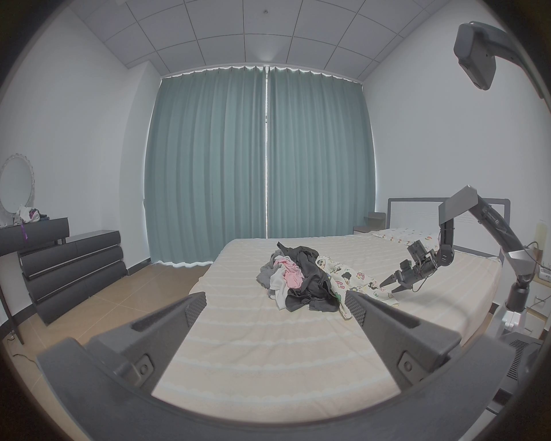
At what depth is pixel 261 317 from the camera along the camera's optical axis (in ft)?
1.390

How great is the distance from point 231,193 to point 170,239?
1049 millimetres

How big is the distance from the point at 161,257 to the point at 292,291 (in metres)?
2.092

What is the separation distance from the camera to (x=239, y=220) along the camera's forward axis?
180.5 centimetres

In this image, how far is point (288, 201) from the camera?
1847 millimetres

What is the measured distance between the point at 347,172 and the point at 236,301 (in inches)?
80.94

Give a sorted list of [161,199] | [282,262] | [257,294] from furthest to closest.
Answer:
1. [161,199]
2. [282,262]
3. [257,294]

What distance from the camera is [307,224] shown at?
1901mm

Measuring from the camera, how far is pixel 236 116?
1.665 meters

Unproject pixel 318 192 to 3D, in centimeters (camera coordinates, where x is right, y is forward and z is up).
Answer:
(56.8, 188.0, 36.3)

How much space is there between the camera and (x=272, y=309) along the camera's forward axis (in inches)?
18.21

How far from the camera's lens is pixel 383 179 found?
1.780m

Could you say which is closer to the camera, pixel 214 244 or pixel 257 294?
pixel 257 294

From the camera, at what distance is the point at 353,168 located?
1.907m

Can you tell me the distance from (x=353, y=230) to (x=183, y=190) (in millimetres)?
2397

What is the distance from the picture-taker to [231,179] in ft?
5.737

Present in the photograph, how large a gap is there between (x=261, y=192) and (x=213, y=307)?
148.7 centimetres

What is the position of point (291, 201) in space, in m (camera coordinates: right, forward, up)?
(0.212, 1.851, 0.234)

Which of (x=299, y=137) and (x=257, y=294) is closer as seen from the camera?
(x=257, y=294)

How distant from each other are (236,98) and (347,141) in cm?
167.0

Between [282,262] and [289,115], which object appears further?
[289,115]

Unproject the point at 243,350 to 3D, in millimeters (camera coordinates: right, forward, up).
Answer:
(-77, 290, -322)

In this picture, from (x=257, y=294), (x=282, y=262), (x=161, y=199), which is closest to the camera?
(x=257, y=294)
